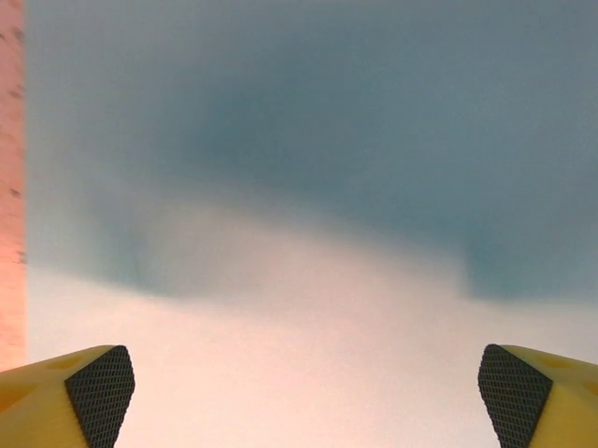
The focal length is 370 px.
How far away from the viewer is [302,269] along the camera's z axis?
107mm

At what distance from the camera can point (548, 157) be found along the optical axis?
0.301 feet

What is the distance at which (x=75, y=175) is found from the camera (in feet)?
0.325

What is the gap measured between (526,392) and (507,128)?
0.199 ft

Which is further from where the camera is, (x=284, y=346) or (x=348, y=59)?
(x=284, y=346)

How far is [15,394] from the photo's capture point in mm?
69

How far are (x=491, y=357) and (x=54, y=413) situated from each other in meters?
0.094

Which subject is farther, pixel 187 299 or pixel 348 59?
pixel 187 299

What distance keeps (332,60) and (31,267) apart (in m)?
0.107

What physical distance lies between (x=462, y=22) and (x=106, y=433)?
12.4 cm

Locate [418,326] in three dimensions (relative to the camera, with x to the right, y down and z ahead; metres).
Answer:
(0.036, 0.030, 0.113)

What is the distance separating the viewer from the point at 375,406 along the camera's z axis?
0.414ft

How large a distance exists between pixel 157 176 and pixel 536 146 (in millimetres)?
98

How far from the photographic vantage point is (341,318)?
0.371 feet

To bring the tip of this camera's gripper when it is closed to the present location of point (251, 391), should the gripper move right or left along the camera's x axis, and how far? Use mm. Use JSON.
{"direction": "left", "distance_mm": 18}

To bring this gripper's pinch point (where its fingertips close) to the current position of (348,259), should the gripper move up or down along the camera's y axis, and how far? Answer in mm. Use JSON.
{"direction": "up", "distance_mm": 26}

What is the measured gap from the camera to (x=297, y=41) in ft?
0.277

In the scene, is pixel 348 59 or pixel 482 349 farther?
pixel 482 349

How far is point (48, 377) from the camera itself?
7.2 centimetres

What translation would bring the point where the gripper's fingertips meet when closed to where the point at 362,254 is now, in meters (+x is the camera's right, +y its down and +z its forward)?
(0.016, -0.027, 0.011)

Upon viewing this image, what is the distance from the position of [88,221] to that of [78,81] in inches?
1.49

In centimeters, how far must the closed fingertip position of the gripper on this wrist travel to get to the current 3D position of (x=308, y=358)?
2.8

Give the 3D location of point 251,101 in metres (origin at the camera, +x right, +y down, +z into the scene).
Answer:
(-0.012, -0.031, 0.090)

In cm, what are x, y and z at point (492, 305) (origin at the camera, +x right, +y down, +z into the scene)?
(5.8, 2.3, 10.9)

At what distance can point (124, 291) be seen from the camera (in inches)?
4.43
